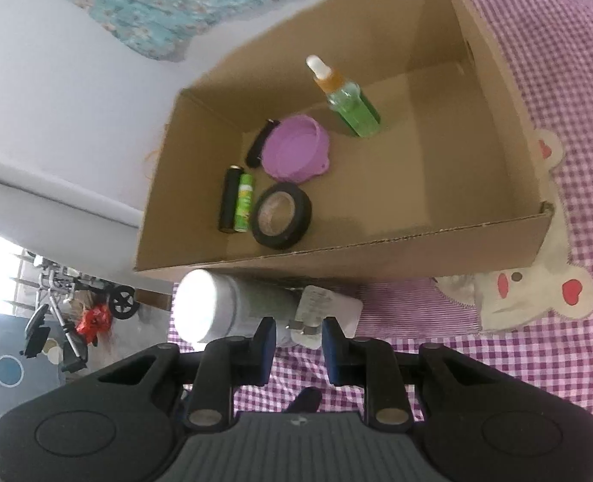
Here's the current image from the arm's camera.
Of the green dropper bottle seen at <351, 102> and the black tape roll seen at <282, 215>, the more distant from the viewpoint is the black tape roll.
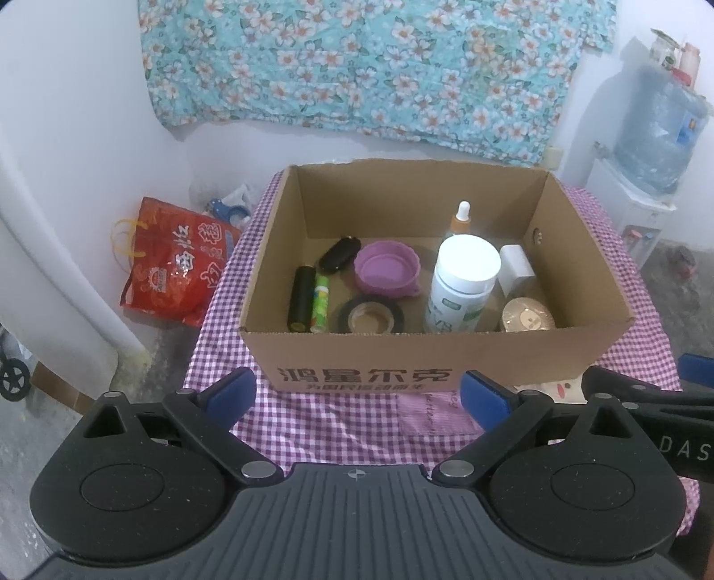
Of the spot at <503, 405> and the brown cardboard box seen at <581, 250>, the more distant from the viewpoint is the brown cardboard box seen at <581, 250>.
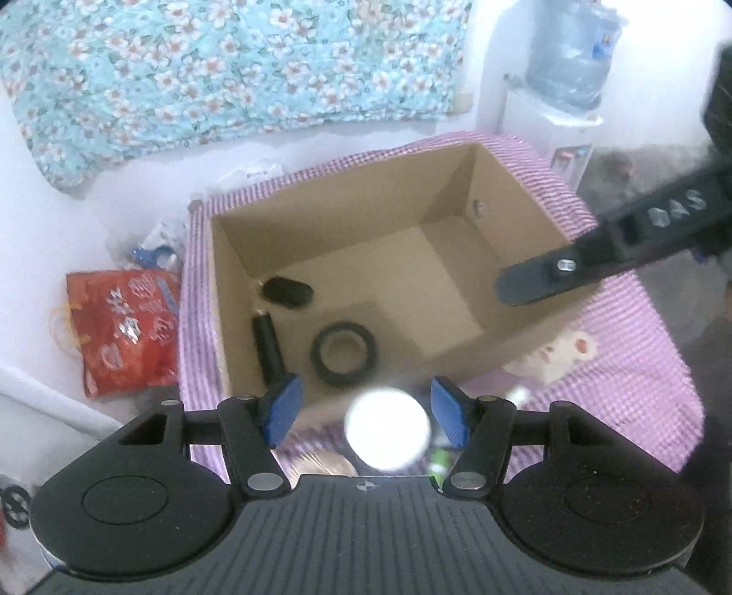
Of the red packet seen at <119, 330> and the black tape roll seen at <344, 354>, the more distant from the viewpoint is the red packet.
